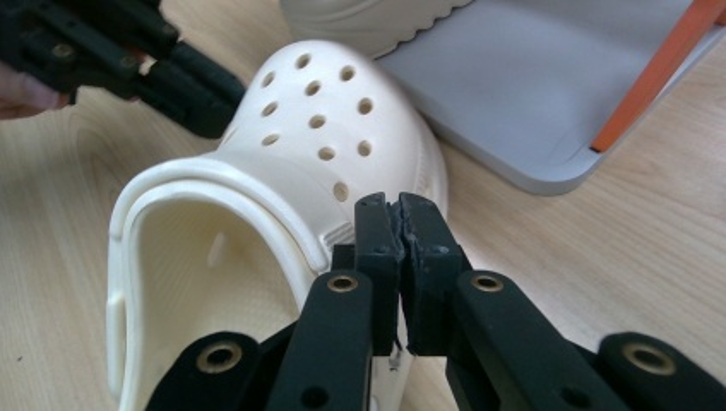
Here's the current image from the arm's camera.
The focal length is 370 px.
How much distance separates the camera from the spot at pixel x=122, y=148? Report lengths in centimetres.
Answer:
I'd say 28.1cm.
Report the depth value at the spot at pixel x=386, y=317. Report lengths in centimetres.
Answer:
The spot at pixel x=386, y=317 sits about 7.7cm away.
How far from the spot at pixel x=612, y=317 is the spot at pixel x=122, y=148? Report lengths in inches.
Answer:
About 12.8in.
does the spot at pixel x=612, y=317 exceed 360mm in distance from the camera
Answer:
no
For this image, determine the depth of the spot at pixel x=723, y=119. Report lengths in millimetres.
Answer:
Roughly 184mm.
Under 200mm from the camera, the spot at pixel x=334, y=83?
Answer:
yes
